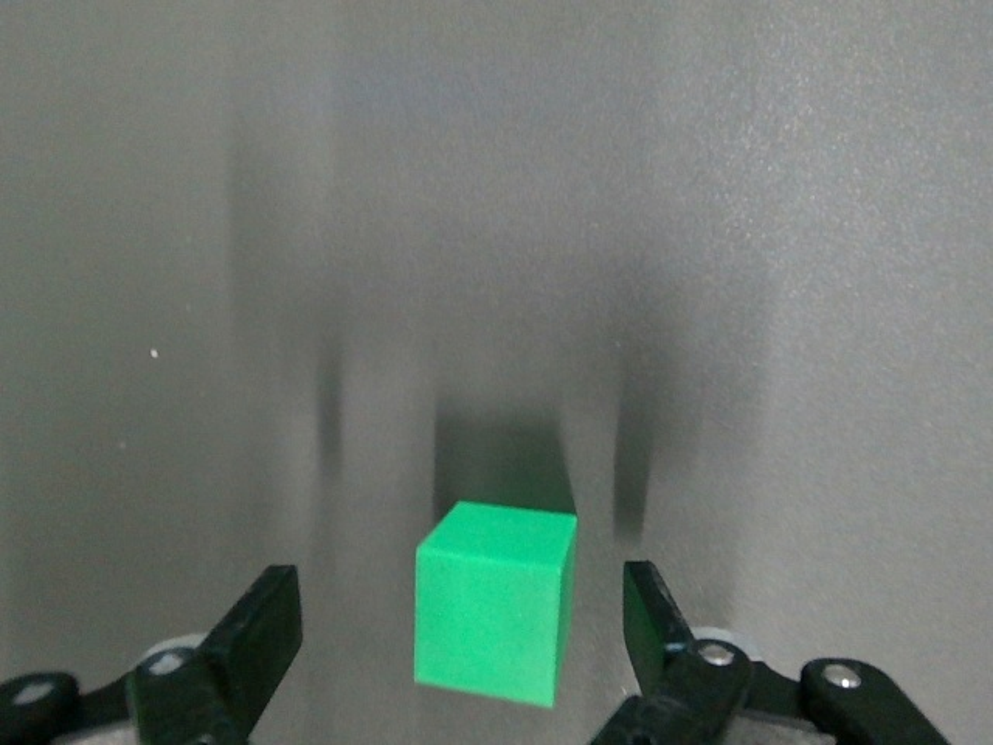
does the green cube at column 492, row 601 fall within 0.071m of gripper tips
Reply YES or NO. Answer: YES
